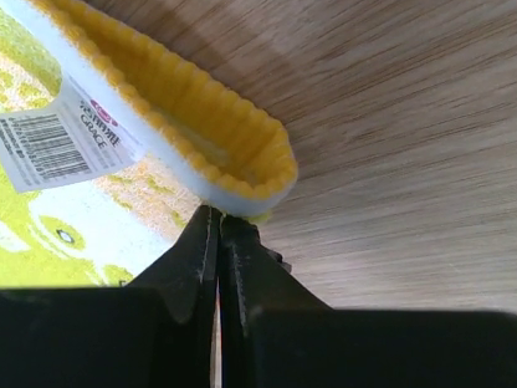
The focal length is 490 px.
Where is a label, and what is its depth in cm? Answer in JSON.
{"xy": [68, 142], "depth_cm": 14.4}
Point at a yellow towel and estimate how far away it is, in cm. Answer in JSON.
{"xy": [8, 39], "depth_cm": 13.7}
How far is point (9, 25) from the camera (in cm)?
13.2
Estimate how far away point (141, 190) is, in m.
0.16
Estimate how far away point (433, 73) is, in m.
0.09
